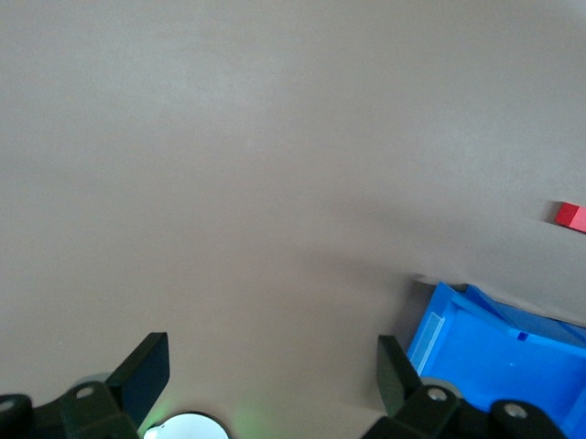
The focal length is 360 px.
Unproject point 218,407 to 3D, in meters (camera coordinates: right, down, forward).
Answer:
(-0.142, 0.337, 0.645)

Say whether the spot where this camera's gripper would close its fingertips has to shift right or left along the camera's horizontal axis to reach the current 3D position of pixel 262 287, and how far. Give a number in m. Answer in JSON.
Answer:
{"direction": "left", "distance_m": 0.045}

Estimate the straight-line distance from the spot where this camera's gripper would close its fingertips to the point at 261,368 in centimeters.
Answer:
50.2

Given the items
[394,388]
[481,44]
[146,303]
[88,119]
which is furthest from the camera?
[146,303]

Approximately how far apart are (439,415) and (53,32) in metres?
0.658

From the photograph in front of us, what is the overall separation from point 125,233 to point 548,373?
758 millimetres

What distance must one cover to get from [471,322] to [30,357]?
30.46 inches

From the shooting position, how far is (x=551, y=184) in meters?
0.546

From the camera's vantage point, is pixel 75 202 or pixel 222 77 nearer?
pixel 222 77

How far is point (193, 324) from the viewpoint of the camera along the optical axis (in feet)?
1.997

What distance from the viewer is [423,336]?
56.6 centimetres

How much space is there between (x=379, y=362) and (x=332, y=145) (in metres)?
0.432

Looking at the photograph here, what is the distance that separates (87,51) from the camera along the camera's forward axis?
0.515 metres

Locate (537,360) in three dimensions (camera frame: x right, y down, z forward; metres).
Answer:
(0.418, 0.238, 0.609)

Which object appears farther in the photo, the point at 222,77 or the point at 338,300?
the point at 338,300

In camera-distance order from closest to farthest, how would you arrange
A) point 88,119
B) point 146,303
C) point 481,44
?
point 481,44 < point 88,119 < point 146,303

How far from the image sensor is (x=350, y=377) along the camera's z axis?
627 millimetres

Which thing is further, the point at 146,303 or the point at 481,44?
the point at 146,303

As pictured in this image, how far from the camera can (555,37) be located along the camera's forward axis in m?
0.501

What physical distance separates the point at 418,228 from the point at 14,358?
2.434 ft

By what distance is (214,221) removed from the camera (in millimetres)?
568

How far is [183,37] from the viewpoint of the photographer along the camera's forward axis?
509 mm

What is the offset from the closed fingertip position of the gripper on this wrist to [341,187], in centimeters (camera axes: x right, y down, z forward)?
(8.1, -11.9, 38.9)

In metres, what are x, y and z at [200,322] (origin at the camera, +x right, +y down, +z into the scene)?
(-0.163, 0.170, 0.608)

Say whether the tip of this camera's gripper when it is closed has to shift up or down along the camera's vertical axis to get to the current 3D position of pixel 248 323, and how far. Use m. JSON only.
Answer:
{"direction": "down", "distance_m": 0.109}

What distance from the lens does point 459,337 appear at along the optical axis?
60.0cm

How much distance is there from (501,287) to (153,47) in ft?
2.172
